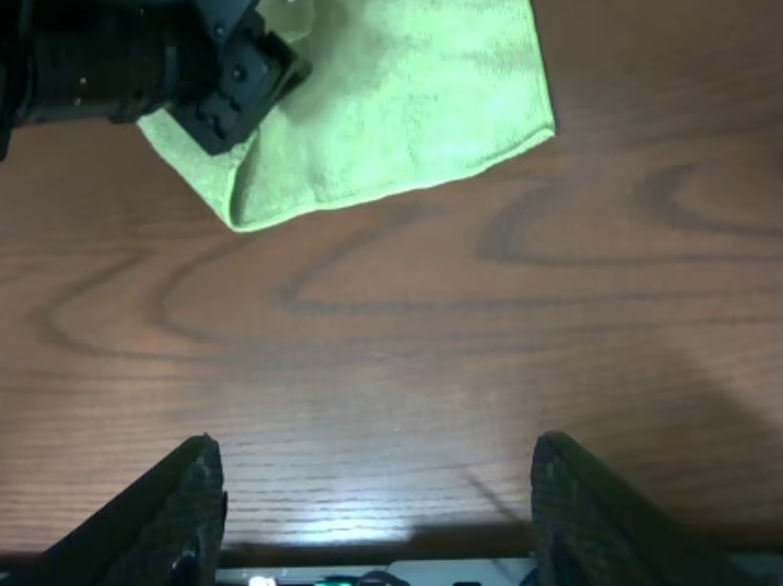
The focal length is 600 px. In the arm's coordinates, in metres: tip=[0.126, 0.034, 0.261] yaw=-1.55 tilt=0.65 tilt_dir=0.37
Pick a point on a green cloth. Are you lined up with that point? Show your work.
Green cloth: at (422, 104)
Spot straight below the gripper: (487, 397)
Gap right in the image ≈ -0.038 m
Gap up in the image ≈ 0.186 m
Image right, in the arm's axes = (cos(yaw), sin(yaw)) = (cos(-1.55), sin(-1.55)) = (0.021, -1.000)
Image up, in the arm's axes = (-sin(yaw), cos(yaw)) = (1.000, 0.021)
Move = gap right * image right + gap up * image up = -0.038 * (0.021, -1.000) + 0.186 * (1.000, 0.021) = (0.185, 0.042) m
Goal = tip + move = (0.126, 0.034) + (0.185, 0.042) = (0.311, 0.076) m
Distance to move = sqrt(0.185^2 + 0.042^2) = 0.190 m
Lined up (within 0.02 m)? 0.190 >= 0.02, so no
